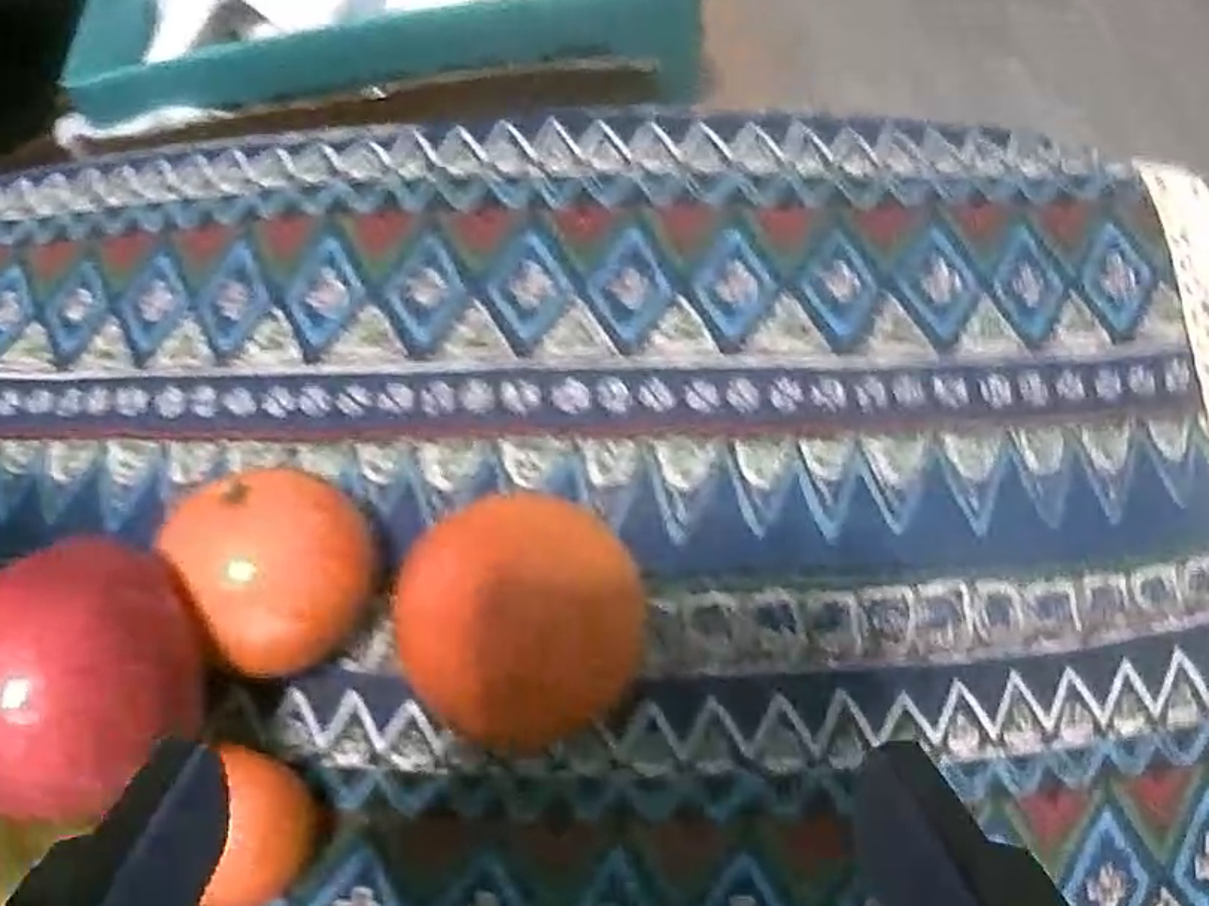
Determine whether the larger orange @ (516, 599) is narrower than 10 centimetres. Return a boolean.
true
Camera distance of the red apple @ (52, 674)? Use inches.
Estimated at 7 inches.
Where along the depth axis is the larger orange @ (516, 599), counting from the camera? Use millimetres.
Roughly 222 millimetres.
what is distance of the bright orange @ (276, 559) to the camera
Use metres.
Roughly 0.23 metres.
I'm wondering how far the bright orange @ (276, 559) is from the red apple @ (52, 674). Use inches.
I'd say 3 inches.
